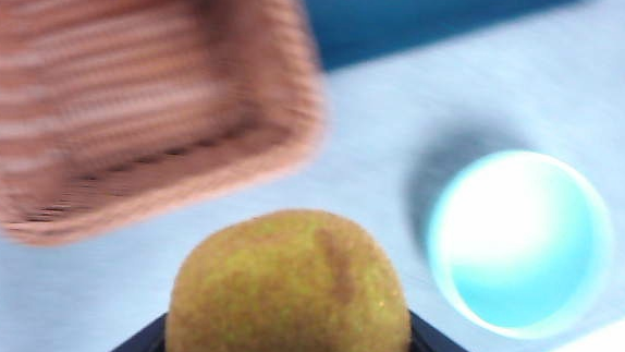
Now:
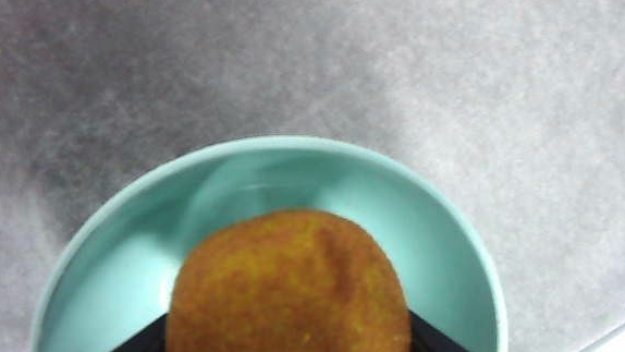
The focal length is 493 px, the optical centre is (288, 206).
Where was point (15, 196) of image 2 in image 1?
[388, 163]
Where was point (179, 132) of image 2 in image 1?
[460, 158]
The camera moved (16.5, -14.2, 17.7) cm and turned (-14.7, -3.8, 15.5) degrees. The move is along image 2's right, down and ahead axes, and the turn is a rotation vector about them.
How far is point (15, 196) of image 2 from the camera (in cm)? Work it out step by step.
Match in image 1: (388, 163)
Lens distortion: small
With the camera's turn undone = (388, 163) rotated by (14.7, 3.8, -15.5) degrees = (396, -3)
Disparity in x = 396 − 15 = 381 px
Pixels from centre = 396 − 288 = 108 px
Depth = (focal length × move right − pixels from centre × move ahead) ÷ disparity = (493 × 16.5 − 108 × 17.7) ÷ 381 = (8134.5 − 1911.6) ÷ 381 = 6222.9 ÷ 381 = 16.3 cm
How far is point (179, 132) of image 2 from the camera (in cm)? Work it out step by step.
Match in image 1: (460, 158)
Lens distortion: small
With the camera's turn undone = (460, 158) rotated by (14.7, 3.8, -15.5) degrees = (472, -33)
Disparity in x = 472 − 179 = 293 px
Pixels from centre = 472 − 288 = 184 px
Depth = (focal length × move right − pixels from centre × move ahead) ÷ disparity = (493 × 16.5 − 184 × 17.7) ÷ 293 = (8134.5 − 3256.8) ÷ 293 = 4877.7 ÷ 293 = 16.6 cm
